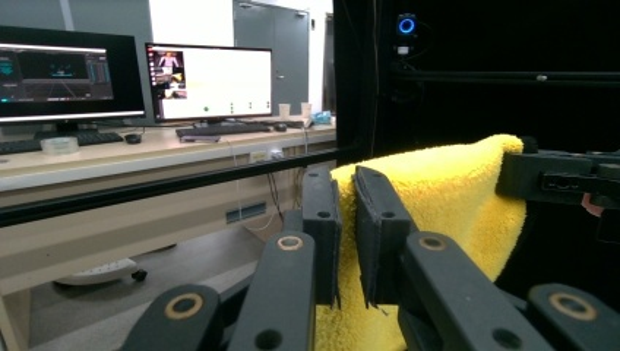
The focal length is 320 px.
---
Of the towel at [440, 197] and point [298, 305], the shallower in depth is point [298, 305].
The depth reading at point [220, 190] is 1.45 meters.
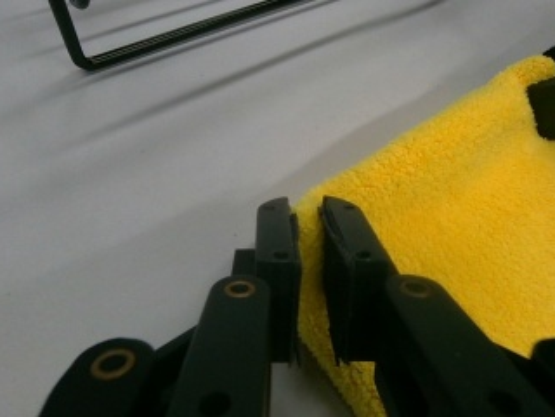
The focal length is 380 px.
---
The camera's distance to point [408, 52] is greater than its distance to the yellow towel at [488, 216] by 0.05 meters.
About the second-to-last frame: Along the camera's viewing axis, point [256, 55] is 1.68 meters out.
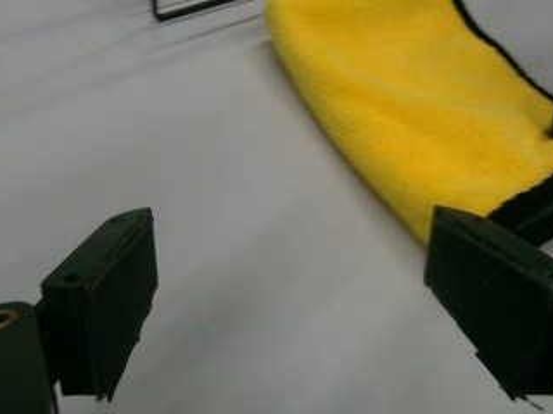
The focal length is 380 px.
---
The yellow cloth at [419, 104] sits 0.21 meters from the camera.
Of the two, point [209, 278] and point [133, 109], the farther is point [133, 109].
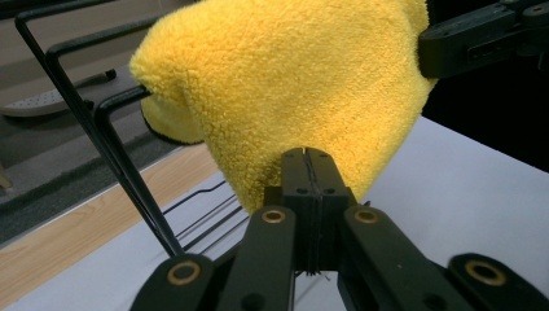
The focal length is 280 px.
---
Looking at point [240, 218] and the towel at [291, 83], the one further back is point [240, 218].
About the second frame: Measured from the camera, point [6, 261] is 0.10 meters away.
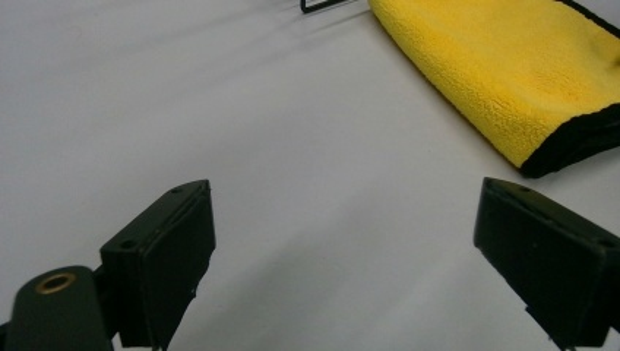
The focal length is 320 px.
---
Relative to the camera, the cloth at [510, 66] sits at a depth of 0.21 meters.
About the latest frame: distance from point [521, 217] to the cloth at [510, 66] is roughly 0.17 meters
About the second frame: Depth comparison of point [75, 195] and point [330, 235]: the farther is point [75, 195].
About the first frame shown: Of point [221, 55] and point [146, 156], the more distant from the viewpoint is point [221, 55].
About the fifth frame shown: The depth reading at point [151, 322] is 0.06 meters.
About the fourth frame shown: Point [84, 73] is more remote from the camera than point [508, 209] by 0.81 meters.
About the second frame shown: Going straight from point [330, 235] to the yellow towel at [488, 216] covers 0.06 meters.
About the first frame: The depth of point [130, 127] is 1.58 meters.
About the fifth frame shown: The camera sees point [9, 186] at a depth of 0.15 meters.
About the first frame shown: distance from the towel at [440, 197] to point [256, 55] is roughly 1.70 meters
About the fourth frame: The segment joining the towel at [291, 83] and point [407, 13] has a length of 0.09 meters.
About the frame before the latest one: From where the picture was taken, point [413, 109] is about 0.16 meters away.
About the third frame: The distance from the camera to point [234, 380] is 0.13 meters.
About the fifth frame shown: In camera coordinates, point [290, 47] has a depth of 0.23 meters.
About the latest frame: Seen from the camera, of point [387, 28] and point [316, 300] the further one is point [387, 28].
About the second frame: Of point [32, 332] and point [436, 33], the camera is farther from point [436, 33].
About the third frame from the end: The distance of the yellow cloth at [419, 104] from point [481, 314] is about 0.15 meters.
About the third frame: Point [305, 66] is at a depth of 0.22 meters.
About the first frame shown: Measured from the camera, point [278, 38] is 5.10 meters away.
